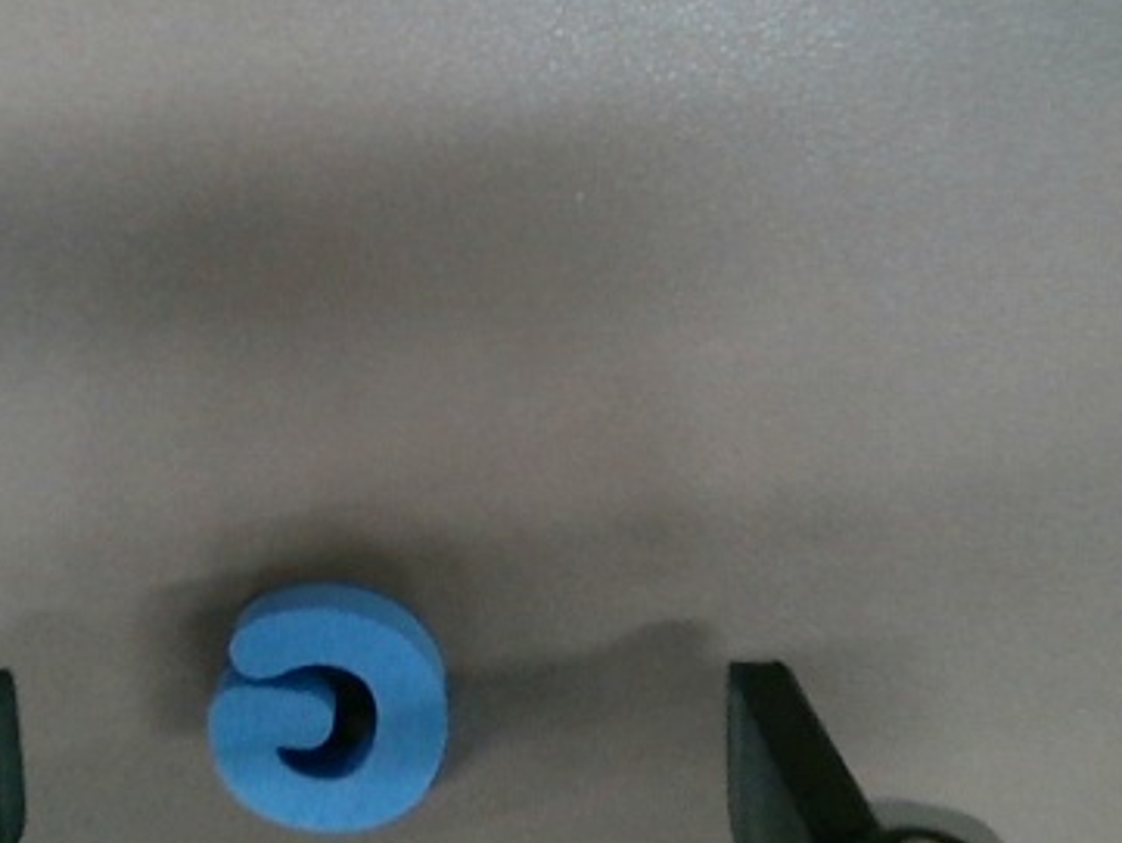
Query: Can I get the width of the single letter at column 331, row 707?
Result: ~3.1 centimeters.
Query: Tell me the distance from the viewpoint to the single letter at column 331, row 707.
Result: ~15.9 centimeters.
